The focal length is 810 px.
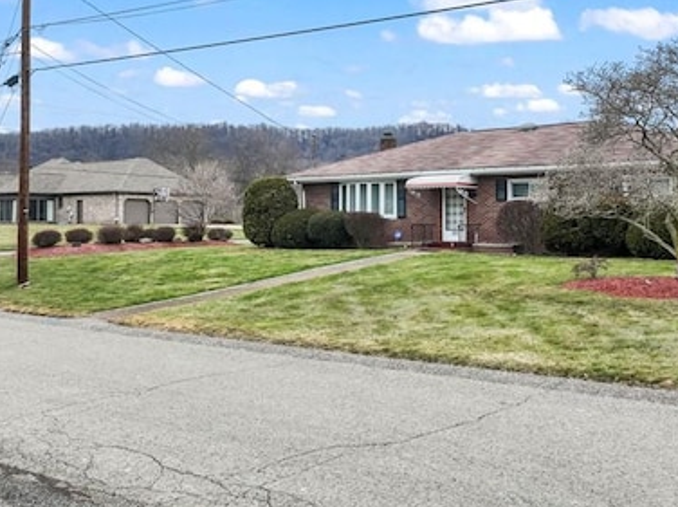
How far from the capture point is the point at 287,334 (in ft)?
38.8

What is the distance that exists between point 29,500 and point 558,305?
894cm

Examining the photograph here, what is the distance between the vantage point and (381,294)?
14980 millimetres

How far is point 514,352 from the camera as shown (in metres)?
9.78

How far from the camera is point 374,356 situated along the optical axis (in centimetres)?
1021

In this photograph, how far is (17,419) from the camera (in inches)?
296

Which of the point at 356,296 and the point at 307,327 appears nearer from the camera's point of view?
the point at 307,327

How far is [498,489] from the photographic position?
5.19 metres

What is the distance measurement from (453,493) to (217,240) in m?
29.3

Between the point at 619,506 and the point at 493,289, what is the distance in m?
9.81

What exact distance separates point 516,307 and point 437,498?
797 cm

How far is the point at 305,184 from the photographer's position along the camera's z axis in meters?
30.3

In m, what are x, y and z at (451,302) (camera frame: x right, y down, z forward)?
(1.89, 0.81, 13.69)

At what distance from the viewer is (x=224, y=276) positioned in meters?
19.0

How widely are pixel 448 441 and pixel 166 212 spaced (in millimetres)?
55669

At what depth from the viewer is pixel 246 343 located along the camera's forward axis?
450 inches

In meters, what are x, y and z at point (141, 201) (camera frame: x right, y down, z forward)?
(-14.07, -3.78, 58.62)

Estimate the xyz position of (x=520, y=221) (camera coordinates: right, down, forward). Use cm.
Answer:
(506, -91, 2252)

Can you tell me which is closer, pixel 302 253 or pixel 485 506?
pixel 485 506

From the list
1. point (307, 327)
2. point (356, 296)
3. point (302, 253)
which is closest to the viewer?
point (307, 327)

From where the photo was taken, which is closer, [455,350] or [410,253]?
[455,350]

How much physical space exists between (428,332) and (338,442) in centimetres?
519

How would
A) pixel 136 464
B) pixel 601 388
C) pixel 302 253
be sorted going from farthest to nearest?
pixel 302 253 > pixel 601 388 > pixel 136 464
